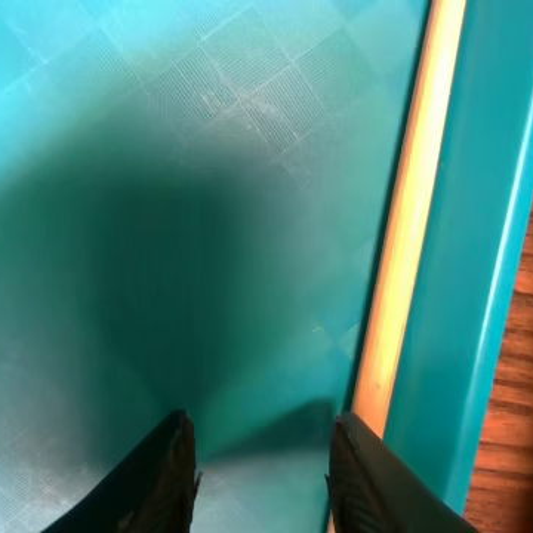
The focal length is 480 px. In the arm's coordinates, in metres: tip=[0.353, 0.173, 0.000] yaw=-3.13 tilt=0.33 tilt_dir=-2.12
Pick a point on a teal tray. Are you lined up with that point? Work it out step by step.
Teal tray: pixel (111, 160)
Going straight down, the gripper lands at: (254, 424)
Error right in the picture ≈ -0.027 m
Error up in the picture ≈ 0.054 m
Picture right, in the arm's axes = (cos(yaw), sin(yaw)) = (cos(-3.13), sin(-3.13)) = (-1.000, -0.012)
Picture up, in the arm's axes = (-sin(yaw), cos(yaw)) = (0.012, -1.000)
Move = error right · picture right + error up · picture up = -0.027 · (-1.000, -0.012) + 0.054 · (0.012, -1.000) = (0.028, -0.054) m
Goal = tip + move = (0.353, 0.173) + (0.028, -0.054) = (0.381, 0.119) m
Length of the move = √(0.028² + (-0.054)²) = 0.061 m
Lined up (within 0.02 m)? 0.061 ≥ 0.02, so no
